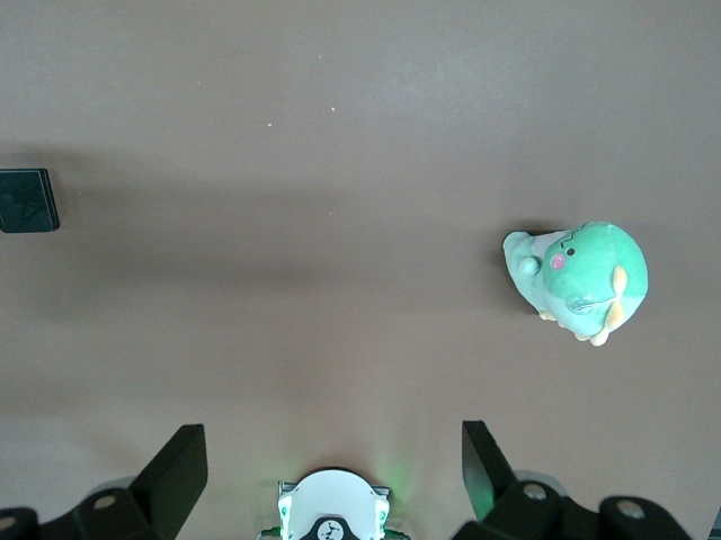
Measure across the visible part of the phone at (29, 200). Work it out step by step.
Actual size ≈ 8.4 cm
Edges: (29, 169), (29, 232)
Size in the image = 232 - 169 = 63 px
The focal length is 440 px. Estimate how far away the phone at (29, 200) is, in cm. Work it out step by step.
Distance from the camera = focal length × actual size / size in the image = 440 × 8.4 / 63 = 58.7 cm
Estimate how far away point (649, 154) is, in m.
0.57
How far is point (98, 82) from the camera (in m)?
0.54
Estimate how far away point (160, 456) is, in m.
0.13
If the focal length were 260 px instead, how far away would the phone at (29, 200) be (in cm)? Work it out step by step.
Distance from the camera = focal length × actual size / size in the image = 260 × 8.4 / 63 = 34.7 cm
